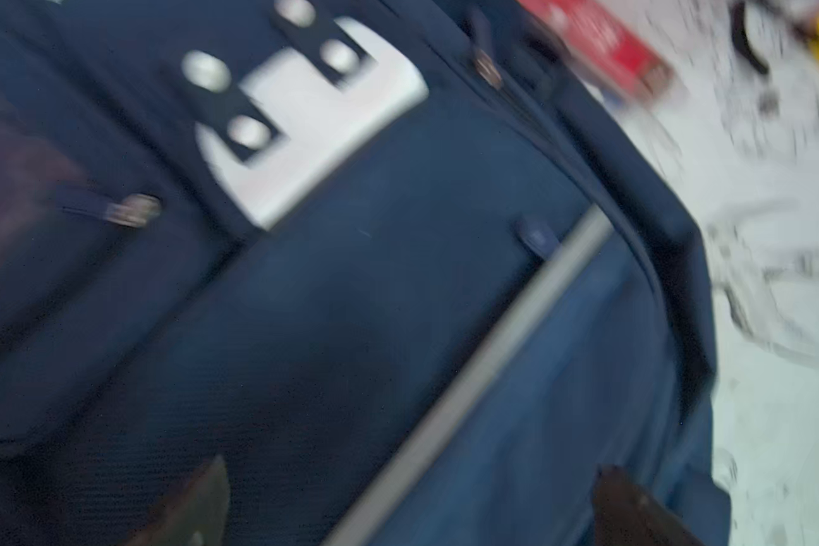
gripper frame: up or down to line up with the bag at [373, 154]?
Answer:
Up.
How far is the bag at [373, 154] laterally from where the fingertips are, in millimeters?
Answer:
Left 13mm.
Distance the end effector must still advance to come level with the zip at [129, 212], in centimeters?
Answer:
11.0cm.
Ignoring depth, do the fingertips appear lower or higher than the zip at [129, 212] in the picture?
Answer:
Lower.
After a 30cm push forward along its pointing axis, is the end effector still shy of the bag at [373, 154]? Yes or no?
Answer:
No.
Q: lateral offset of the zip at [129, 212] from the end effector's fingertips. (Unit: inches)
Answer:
Left 4.6in.
